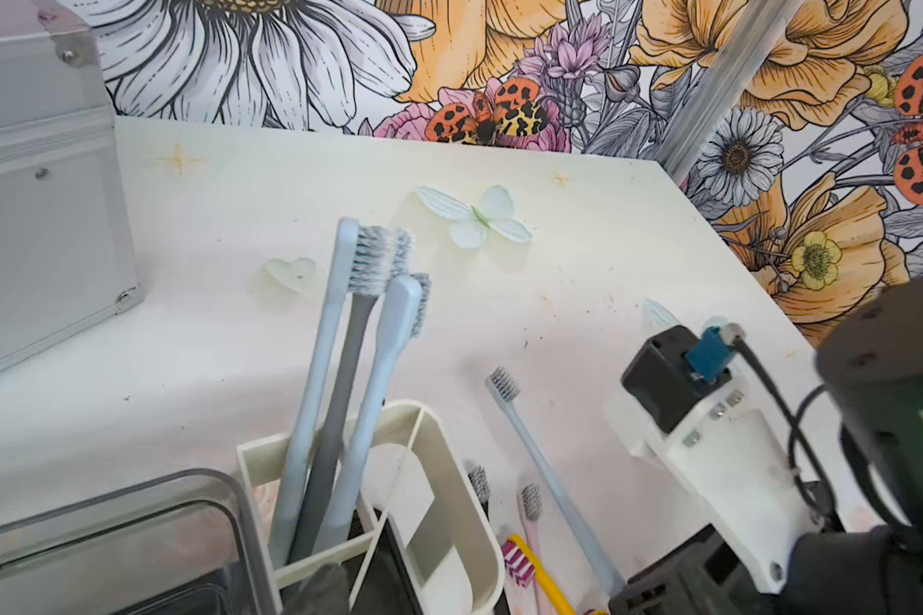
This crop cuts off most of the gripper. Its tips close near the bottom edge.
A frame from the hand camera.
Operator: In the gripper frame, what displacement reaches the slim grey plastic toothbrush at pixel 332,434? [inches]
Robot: It's 2.5 in left, 1.2 in down and 3.1 in forward.
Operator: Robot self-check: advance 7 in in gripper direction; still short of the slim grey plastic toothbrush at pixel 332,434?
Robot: Nope
